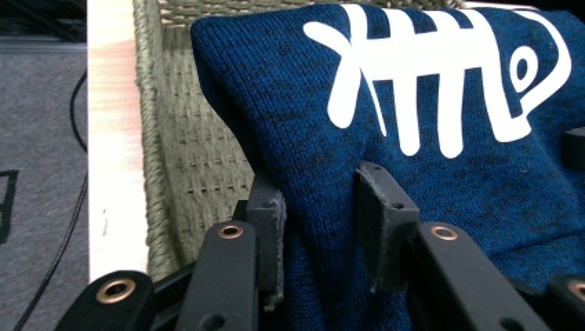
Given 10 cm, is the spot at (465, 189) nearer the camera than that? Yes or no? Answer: no
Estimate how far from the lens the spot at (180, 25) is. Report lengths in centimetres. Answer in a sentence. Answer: The spot at (180, 25) appears at a camera distance of 31.8 cm.
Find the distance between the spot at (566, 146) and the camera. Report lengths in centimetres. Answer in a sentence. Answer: In this image, the depth of the spot at (566, 146) is roughly 15.8 cm.
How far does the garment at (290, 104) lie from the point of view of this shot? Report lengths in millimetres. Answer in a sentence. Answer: The camera is separated from the garment at (290, 104) by 85 mm.
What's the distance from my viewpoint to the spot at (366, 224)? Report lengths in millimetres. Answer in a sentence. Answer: The estimated depth of the spot at (366, 224) from the camera is 83 mm.
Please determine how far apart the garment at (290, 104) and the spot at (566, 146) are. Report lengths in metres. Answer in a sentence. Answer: The actual distance between the garment at (290, 104) and the spot at (566, 146) is close to 0.164 m.
